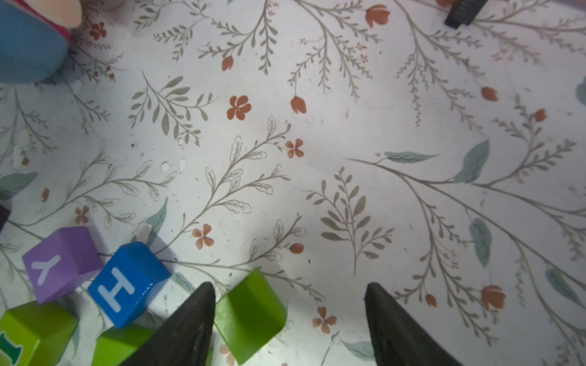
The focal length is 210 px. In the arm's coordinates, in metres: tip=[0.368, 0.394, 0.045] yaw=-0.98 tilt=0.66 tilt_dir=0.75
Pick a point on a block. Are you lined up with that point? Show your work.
Block: at (125, 286)
Spot straight below the gripper: (296, 282)
Gap right in the picture ≈ -0.093 m
Gap up in the picture ≈ -0.003 m
Picture right, in the arm's axes = (cos(yaw), sin(yaw)) = (cos(-0.98), sin(-0.98)) = (0.557, -0.830)
Picture up, in the arm's axes = (-sin(yaw), cos(yaw)) = (0.830, 0.557)
Move = gap right × picture right + gap up × picture up = -0.093 × (0.557, -0.830) + (-0.003) × (0.830, 0.557) = (-0.054, 0.076) m
Target = tip + move = (0.368, 0.394) + (-0.054, 0.076) = (0.314, 0.470) m
Distance to move = √((-0.054)² + 0.076²) = 0.093 m
Lined up (within 0.02 m)? 0.093 ≥ 0.02, so no
